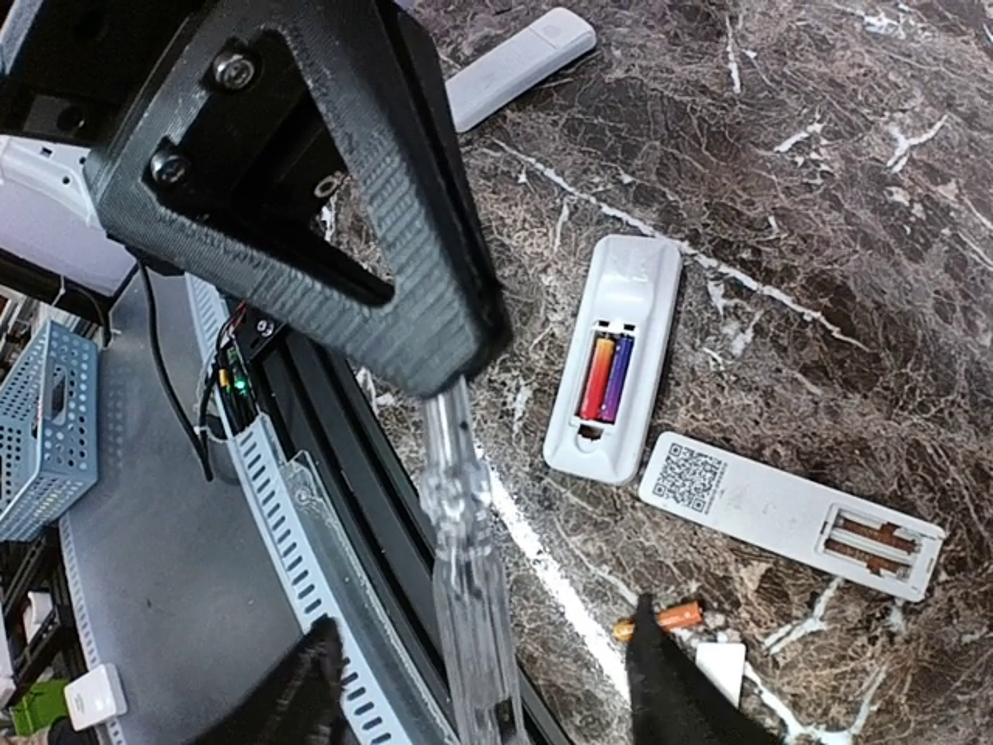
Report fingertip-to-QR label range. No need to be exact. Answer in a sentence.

The fingertips are 163 mm from the QR label.

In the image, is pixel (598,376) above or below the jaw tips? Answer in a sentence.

In the image, pixel (598,376) is above the jaw tips.

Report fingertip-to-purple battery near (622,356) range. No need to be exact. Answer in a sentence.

The fingertips are 189 mm from the purple battery near (622,356).

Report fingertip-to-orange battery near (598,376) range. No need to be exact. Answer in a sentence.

The fingertips are 185 mm from the orange battery near (598,376).

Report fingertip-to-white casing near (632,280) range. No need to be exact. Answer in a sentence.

The fingertips are 213 mm from the white casing near (632,280).

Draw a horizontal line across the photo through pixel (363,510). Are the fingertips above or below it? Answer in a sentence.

In the photo, the fingertips are below pixel (363,510).

